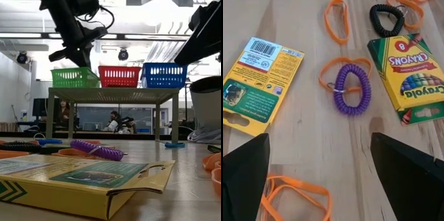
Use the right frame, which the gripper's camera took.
In a straight line, how far is the face-up crayon box @ <419, 81> from the fingertips, in inches? Just the number.
Answer: 7.3
How far is the flipped box @ <253, 86> displaced sideways from the gripper fingers, in inches? Just the number. Count left as positive.
Answer: 2.7
how much further does the gripper need to advance to be level with the flipped box @ <253, 86>
In inches, please. Just the number.
Answer: 5.0
